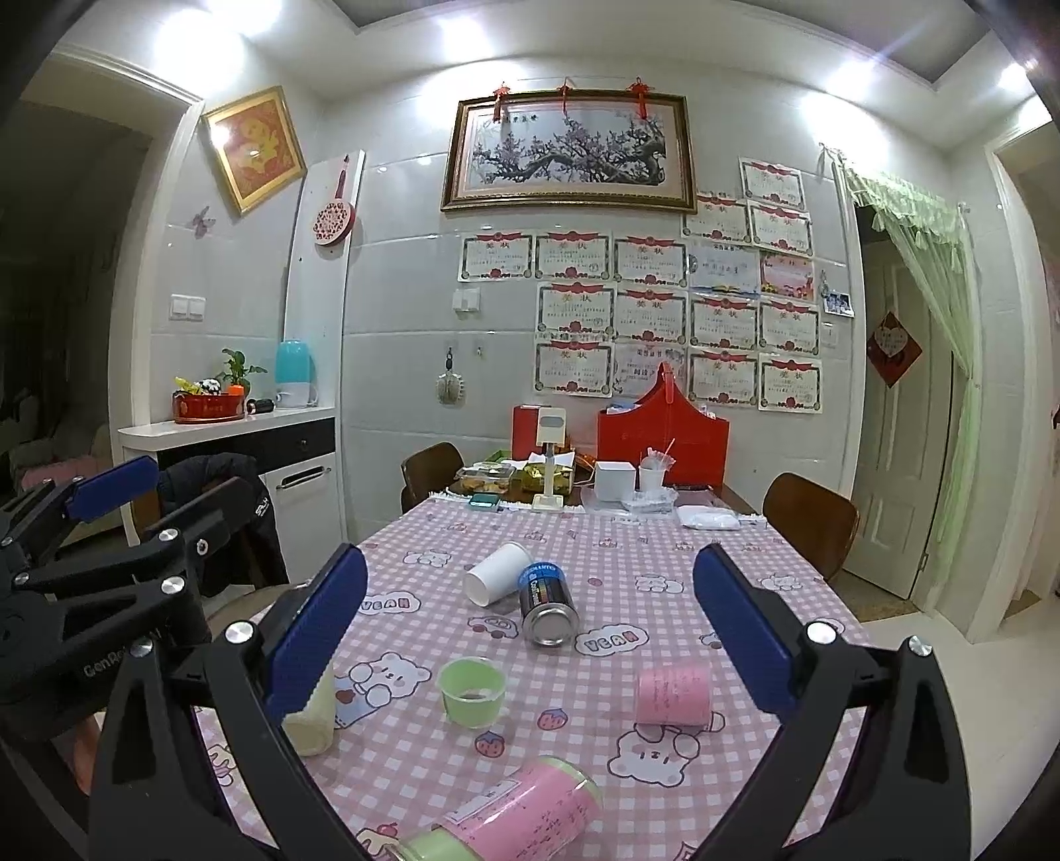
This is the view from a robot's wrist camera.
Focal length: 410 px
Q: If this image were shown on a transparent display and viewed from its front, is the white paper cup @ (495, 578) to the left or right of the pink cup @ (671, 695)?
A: Left.
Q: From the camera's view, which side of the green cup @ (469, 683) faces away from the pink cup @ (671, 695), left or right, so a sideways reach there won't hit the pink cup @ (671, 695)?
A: Left.
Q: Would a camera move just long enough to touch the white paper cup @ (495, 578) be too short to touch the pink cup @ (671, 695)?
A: No.
